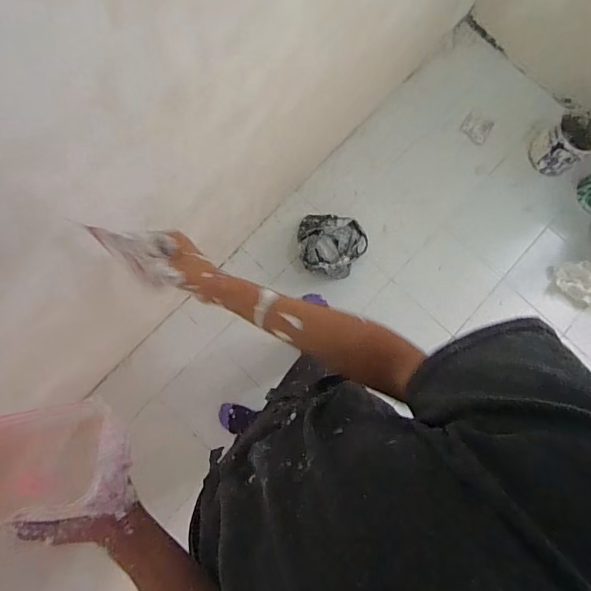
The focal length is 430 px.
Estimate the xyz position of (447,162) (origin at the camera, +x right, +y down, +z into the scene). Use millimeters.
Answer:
(623, -545, 1769)

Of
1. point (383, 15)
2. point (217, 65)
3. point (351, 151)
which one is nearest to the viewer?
point (217, 65)

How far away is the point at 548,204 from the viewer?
6.069ft

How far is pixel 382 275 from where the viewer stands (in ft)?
5.662

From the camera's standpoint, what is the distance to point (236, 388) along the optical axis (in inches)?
61.85

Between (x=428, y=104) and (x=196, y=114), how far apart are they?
1.355 m

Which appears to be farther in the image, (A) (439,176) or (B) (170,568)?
(A) (439,176)

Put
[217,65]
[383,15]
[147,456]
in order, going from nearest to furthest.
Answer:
[217,65] < [383,15] < [147,456]

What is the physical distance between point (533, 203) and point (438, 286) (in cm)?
60.8

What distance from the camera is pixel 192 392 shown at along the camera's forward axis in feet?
5.057

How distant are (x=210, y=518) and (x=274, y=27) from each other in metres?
0.741

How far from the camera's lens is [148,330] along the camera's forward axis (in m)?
1.483

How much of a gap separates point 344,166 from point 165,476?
1.321 metres

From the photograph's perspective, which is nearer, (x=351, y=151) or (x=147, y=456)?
(x=147, y=456)

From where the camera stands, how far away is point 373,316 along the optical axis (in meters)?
1.683

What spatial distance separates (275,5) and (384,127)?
1.142 m

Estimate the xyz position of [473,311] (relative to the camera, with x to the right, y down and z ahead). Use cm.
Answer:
(69.1, 6.1, 167.5)

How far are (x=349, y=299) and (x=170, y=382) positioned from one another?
0.738 m

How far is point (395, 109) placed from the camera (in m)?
1.720

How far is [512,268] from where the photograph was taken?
74.33 inches

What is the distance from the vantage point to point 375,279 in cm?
172.1

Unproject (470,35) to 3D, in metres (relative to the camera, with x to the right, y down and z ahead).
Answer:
(0.756, -1.122, 1.861)
